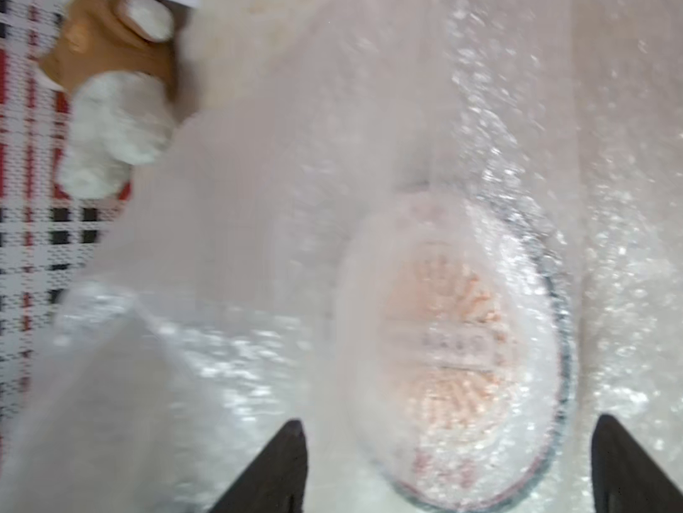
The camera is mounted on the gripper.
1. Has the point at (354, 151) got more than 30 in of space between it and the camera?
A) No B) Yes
A)
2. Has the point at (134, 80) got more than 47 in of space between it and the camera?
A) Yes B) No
B)
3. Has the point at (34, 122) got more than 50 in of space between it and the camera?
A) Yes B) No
B)
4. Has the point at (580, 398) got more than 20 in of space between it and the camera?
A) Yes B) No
B)
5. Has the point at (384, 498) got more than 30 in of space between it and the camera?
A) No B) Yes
A)
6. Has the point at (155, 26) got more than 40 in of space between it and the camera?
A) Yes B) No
B)
